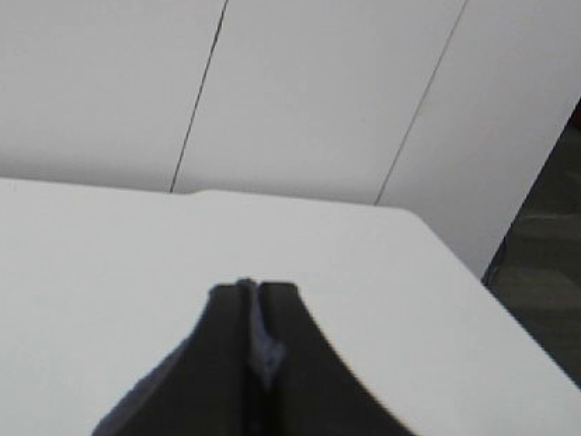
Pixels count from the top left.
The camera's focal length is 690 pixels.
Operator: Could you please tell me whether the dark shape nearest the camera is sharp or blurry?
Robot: It is blurry.
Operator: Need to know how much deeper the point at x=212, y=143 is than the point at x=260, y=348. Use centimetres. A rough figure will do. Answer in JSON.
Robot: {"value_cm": 98}
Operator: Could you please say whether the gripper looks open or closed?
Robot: The gripper appears to be closed.
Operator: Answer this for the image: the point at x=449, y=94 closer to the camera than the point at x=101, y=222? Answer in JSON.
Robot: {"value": false}
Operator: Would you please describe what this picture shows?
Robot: A blurry dark shape, apparently the gripper, is in front of a plain white surface, with pale upright panels behind it and a darker area at the right.
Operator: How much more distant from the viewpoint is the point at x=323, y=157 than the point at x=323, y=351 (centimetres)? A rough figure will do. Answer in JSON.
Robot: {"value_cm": 108}
